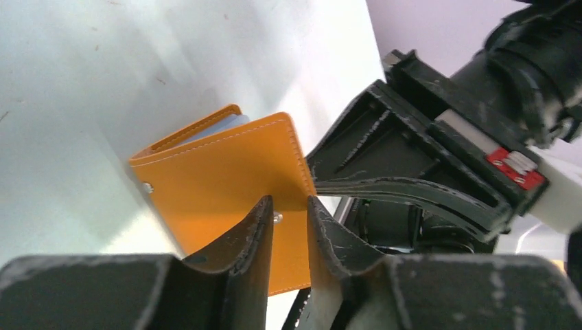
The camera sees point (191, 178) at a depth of 14.4 cm.
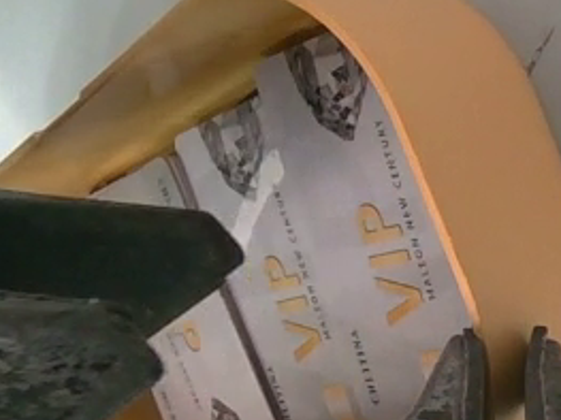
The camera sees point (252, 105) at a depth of 21.3 cm.
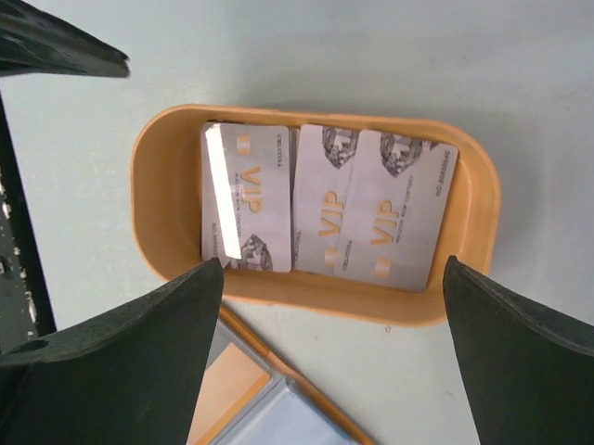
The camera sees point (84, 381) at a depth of 7.0 cm.
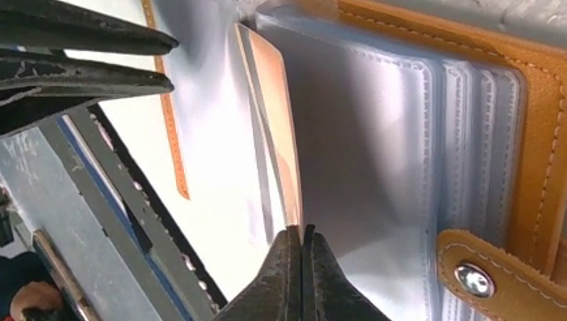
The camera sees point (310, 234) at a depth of 13.6 cm.
